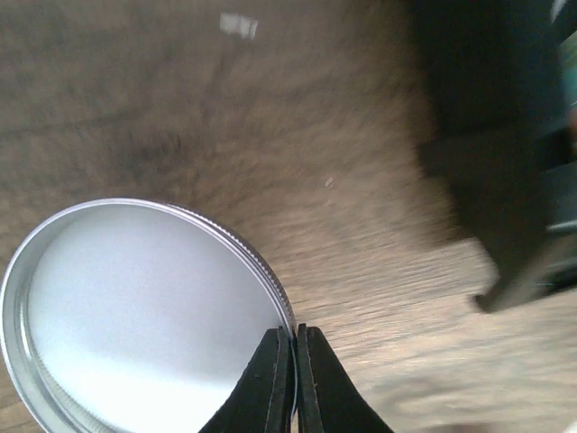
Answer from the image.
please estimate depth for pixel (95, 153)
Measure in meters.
0.150 meters.
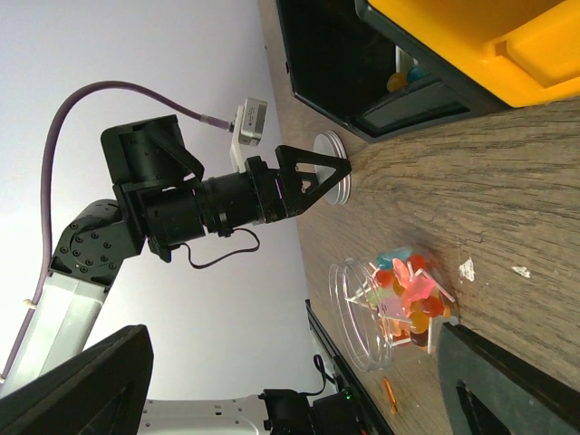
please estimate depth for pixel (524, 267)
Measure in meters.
0.173 meters.
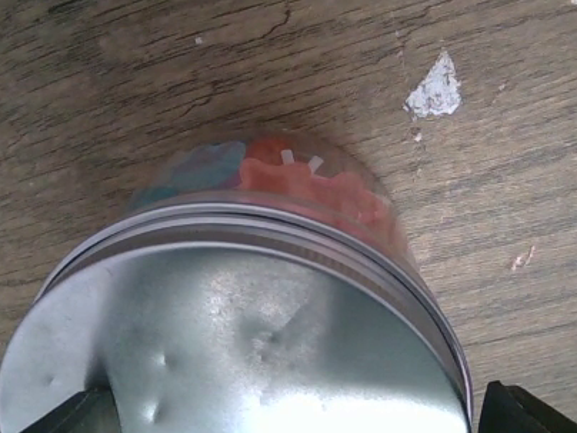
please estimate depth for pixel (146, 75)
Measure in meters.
0.139 meters.
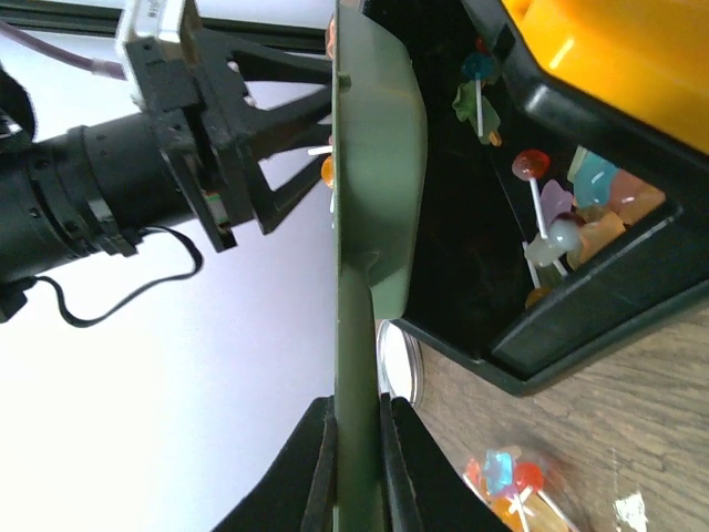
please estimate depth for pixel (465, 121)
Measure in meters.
0.248 meters.
